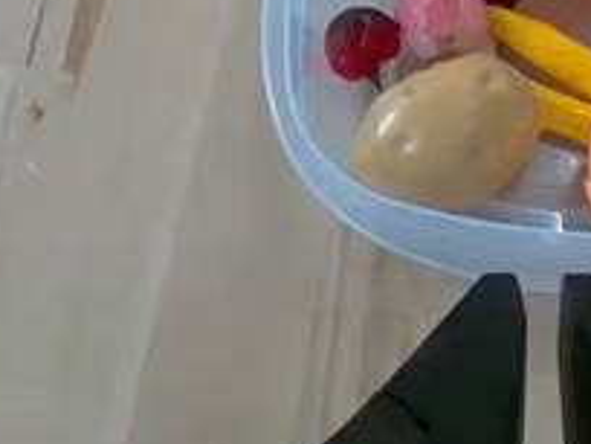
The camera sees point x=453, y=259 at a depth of 0.289 meters.
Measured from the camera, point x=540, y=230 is 0.279 meters away.
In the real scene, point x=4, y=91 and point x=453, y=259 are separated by 0.160 meters, point to point.
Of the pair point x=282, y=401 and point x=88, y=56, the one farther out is point x=88, y=56.
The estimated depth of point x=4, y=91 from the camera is 0.332 meters.
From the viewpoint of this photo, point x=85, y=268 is 0.305 meters away.
